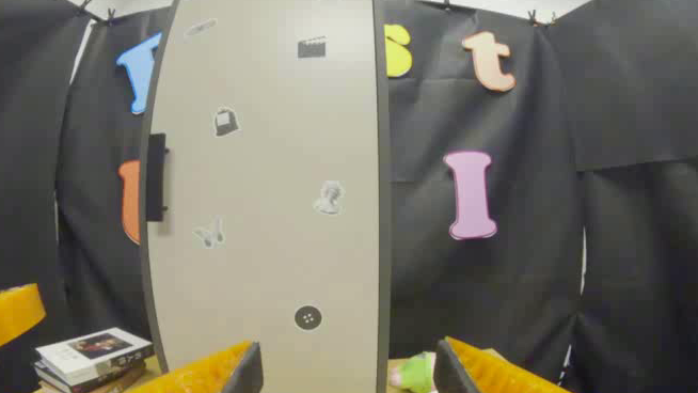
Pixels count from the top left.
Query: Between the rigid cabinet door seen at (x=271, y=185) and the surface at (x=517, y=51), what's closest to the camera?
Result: The rigid cabinet door seen at (x=271, y=185).
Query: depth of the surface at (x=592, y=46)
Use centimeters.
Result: About 82.8 centimeters.
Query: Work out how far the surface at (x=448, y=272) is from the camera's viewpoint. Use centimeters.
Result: About 99.0 centimeters.
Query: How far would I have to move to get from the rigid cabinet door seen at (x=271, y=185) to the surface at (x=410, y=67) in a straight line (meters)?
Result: About 0.735 meters.
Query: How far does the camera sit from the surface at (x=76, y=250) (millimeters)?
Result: About 816 millimeters.
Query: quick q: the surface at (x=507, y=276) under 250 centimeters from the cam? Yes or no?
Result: Yes.
